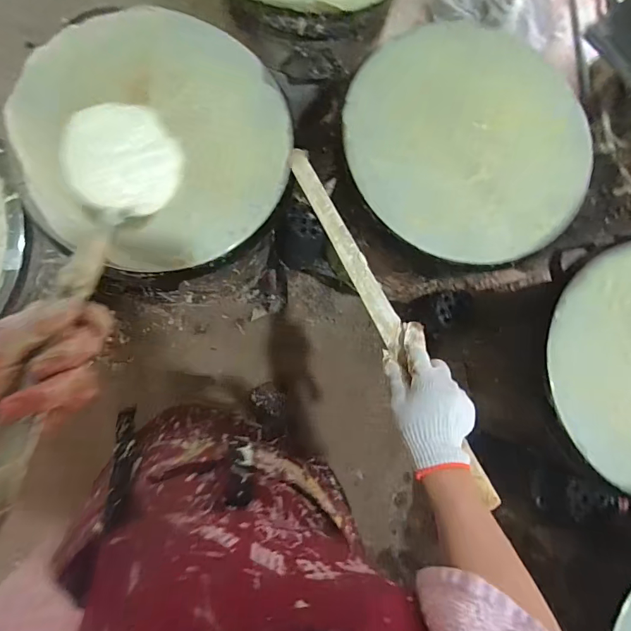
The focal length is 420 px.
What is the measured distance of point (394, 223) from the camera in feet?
2.026

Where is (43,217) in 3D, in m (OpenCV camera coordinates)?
(-0.362, -0.131, 0.543)

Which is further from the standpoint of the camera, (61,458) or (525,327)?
(61,458)

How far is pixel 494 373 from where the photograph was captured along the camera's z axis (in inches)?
36.83

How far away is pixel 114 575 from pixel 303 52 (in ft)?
2.912

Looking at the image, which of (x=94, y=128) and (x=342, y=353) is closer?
(x=94, y=128)

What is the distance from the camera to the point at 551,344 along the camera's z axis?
63.9 centimetres

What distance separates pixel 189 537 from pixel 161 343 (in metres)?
1.109

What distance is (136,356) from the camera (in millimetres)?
1302

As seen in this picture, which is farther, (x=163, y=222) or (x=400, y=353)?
(x=163, y=222)

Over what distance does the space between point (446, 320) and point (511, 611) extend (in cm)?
75.6

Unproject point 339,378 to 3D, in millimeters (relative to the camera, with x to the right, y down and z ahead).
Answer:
(82, 211, 1411)

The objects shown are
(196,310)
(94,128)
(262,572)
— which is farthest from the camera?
(196,310)

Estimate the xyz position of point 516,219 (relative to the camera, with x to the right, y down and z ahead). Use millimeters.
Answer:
(309, -149, 640)

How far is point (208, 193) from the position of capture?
605 millimetres

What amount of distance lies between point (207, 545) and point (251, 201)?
452mm

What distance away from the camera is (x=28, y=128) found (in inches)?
21.66

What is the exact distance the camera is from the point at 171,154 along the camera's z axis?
371mm

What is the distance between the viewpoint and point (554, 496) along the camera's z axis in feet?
2.684

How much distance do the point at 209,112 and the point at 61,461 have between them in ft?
3.357

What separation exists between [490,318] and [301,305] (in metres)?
0.642

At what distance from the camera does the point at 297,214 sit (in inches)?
33.89

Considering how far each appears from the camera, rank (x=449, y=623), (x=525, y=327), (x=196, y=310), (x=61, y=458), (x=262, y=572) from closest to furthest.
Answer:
(x=449, y=623)
(x=262, y=572)
(x=525, y=327)
(x=61, y=458)
(x=196, y=310)
